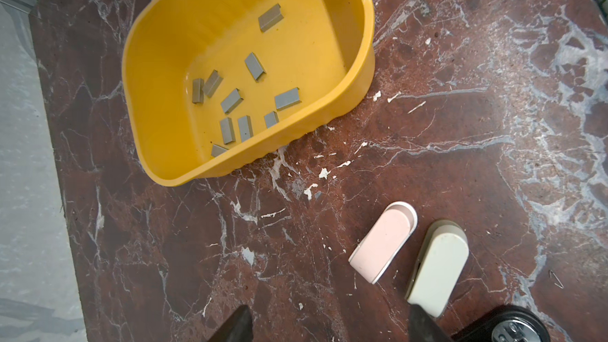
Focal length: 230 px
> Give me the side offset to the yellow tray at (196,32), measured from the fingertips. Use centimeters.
Approximately 14.3 cm to the left.
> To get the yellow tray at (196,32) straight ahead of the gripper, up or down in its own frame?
You'd move up.
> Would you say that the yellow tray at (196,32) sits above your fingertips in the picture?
Yes.
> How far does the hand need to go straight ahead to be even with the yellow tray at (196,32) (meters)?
Close to 0.238 m.
